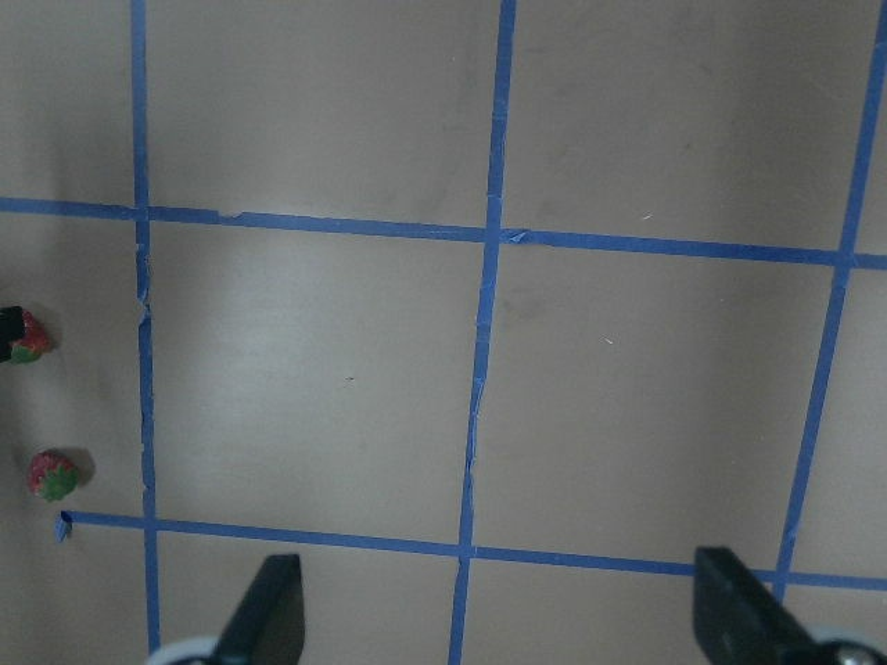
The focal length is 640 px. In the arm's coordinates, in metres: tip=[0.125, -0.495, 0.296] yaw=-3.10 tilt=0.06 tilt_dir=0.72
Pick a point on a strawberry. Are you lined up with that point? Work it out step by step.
Strawberry: pixel (53, 474)
Spot straight below the gripper: (485, 356)
Gap right in the picture ≈ -0.318 m
Gap up in the picture ≈ -0.079 m
Picture right, in the arm's axes = (cos(yaw), sin(yaw)) = (cos(-3.10), sin(-3.10)) = (-0.999, -0.042)
Picture up, in the arm's axes = (-sin(yaw), cos(yaw)) = (0.042, -0.999)
Move = gap right × picture right + gap up × picture up = -0.318 × (-0.999, -0.042) + (-0.079) × (0.042, -0.999) = (0.314, 0.092) m
New position = tip + move = (0.125, -0.495) + (0.314, 0.092) = (0.439, -0.403) m
Length of the move = √(0.314² + 0.092²) = 0.327 m
Lined up (within 0.02 m)? 0.327 ≥ 0.02, so no
